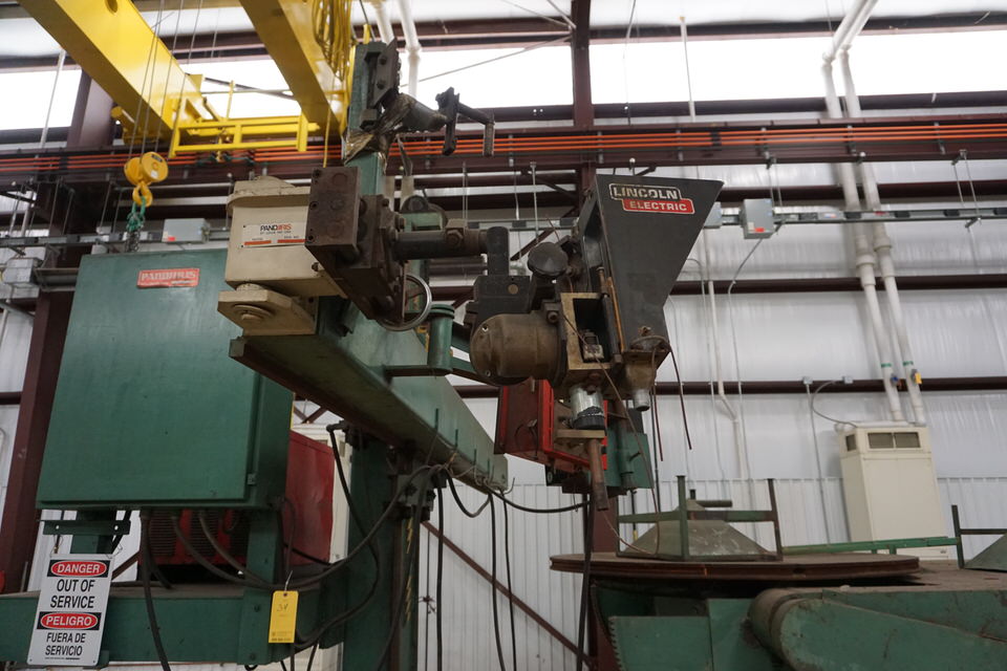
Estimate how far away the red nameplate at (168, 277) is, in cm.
245.8
